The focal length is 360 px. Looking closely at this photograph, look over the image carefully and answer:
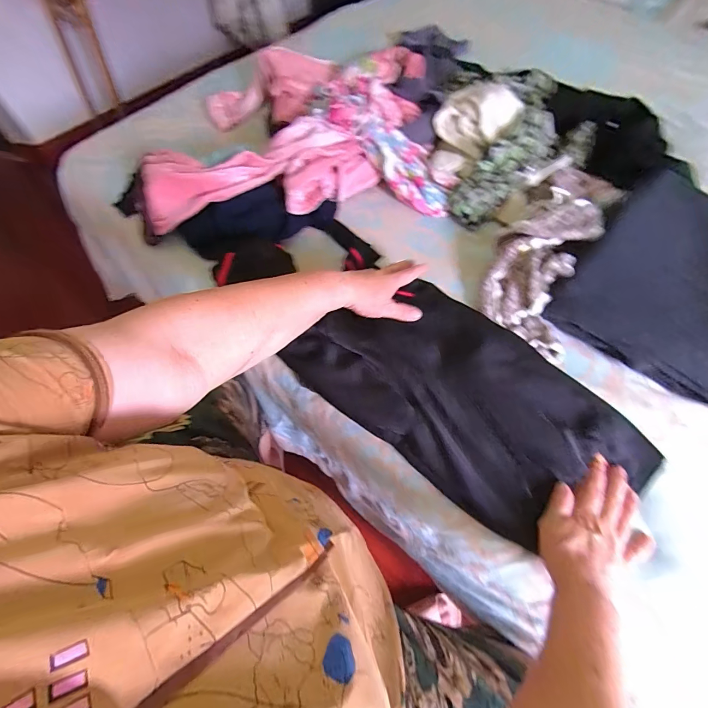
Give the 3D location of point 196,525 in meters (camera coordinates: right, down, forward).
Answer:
(-0.097, 0.106, 0.225)

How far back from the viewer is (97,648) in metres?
0.152

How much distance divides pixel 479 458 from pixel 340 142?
23.72 inches

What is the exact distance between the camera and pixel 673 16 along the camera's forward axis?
1035mm

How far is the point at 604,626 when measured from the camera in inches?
12.96

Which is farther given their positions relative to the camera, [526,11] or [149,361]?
[526,11]

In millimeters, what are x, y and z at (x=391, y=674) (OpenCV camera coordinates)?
(32, 277, 318)

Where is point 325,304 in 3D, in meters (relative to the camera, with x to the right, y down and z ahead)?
(-0.036, -0.062, 0.459)

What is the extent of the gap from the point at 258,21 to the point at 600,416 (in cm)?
235.9

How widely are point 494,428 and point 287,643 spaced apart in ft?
1.238

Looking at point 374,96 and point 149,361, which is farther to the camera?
point 374,96

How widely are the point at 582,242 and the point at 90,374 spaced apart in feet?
2.194

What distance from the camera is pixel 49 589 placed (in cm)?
16.1

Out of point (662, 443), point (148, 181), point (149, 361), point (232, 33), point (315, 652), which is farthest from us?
point (232, 33)

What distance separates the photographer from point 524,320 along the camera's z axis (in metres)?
0.570

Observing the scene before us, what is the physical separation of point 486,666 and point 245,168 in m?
0.823

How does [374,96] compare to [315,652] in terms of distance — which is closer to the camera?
[315,652]

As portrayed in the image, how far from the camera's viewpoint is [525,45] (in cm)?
123.8

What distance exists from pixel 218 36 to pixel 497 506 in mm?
2481

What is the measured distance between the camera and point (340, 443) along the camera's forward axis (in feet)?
1.858

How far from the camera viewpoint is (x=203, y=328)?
0.361m

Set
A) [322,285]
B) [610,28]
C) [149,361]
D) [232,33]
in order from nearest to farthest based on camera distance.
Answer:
[149,361]
[322,285]
[610,28]
[232,33]

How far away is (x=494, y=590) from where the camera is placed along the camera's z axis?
0.476 meters
